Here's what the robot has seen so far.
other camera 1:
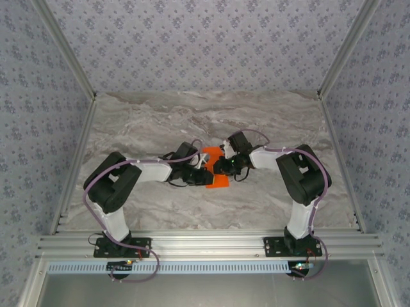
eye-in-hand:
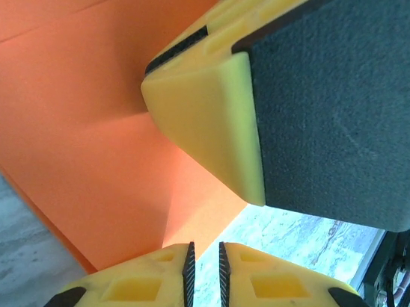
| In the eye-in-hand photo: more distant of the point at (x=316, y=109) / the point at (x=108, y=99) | The point at (x=108, y=99) |
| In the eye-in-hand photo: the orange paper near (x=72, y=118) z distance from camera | 2.9 in |
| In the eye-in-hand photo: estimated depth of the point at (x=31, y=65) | 2.6 in |
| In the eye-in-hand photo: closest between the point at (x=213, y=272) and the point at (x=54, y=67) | The point at (x=54, y=67) |
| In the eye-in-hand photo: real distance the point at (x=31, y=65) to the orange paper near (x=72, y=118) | 0.6 in |
